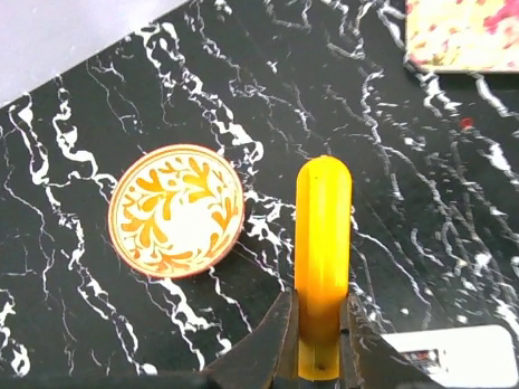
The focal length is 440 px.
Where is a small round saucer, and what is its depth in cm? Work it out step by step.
Position in the image: (178, 210)
Opposite edges: (108, 225), (243, 198)
Size in the image = √((243 − 108)² + (225 − 198)²) = 138 px
True size ≈ 11.4 cm
Depth = focal length × true size / size in the image = 440 × 11.4 / 138 = 36.3 cm
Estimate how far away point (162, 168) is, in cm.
38.0
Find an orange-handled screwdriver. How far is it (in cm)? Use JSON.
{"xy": [323, 253], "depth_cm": 13.9}
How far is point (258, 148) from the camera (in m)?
0.427
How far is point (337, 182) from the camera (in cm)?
13.7
